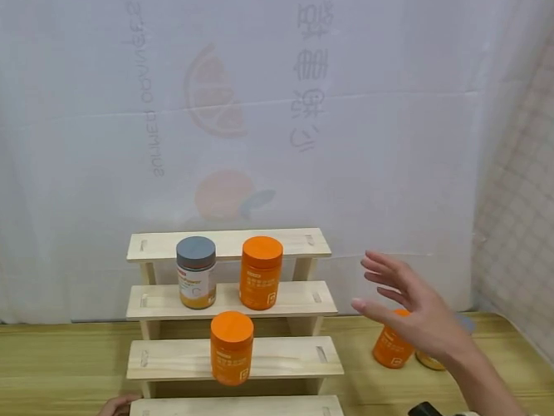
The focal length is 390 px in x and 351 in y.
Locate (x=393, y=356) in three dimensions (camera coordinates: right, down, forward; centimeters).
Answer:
(18.6, 26.9, 66.9)

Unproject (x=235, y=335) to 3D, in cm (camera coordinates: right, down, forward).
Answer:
(-4.8, 16.8, 45.0)

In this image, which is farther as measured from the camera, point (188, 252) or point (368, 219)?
point (368, 219)

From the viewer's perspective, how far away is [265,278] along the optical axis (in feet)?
1.676

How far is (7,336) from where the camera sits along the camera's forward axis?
61.7cm

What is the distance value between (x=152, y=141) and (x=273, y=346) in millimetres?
371

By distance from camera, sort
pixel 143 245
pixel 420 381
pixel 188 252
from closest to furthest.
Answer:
pixel 188 252
pixel 143 245
pixel 420 381

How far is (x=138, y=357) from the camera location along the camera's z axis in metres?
0.511

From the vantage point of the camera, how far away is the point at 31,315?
0.651 meters

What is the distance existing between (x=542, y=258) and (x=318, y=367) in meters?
0.403

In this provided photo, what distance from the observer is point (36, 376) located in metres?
0.563

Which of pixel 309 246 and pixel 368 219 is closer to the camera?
pixel 309 246

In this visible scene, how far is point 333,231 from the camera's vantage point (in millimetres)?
691

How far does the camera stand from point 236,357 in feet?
1.497

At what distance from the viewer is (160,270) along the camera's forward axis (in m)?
0.641

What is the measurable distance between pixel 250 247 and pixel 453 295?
0.467 m

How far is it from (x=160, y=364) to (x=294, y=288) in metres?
0.231

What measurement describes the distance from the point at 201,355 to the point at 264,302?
5.02 inches

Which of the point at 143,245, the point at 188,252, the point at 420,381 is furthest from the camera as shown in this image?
the point at 420,381

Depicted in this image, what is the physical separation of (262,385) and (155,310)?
0.710ft

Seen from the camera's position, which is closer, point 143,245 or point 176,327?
point 143,245

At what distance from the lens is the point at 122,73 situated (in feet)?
1.556

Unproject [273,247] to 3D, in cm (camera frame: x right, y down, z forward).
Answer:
(-0.5, 5.8, 51.0)
